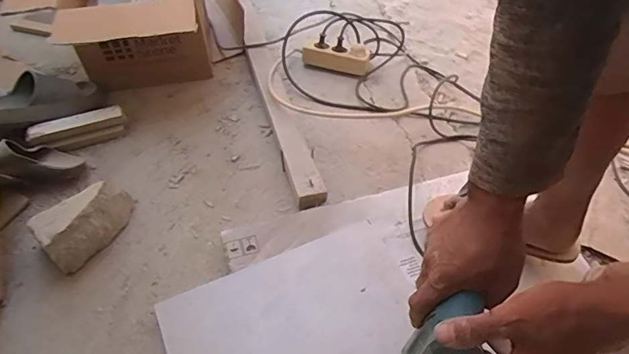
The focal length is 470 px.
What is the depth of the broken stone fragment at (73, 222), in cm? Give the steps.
Edge pixels: (44, 252), (129, 194)
Actual size: about 17.6 cm
Size in pixels = sqrt((129 - 44)^2 + (252 - 194)^2) = 103 px
Depth = focal length * actual size / size in pixels = 470 * 17.6 / 103 = 80.3 cm
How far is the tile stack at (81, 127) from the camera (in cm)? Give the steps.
Edge pixels: (25, 141), (126, 116)
Actual size: about 21.2 cm
Size in pixels = sqrt((126 - 25)^2 + (141 - 116)^2) = 104 px
Depth = focal length * actual size / size in pixels = 470 * 21.2 / 104 = 95.8 cm
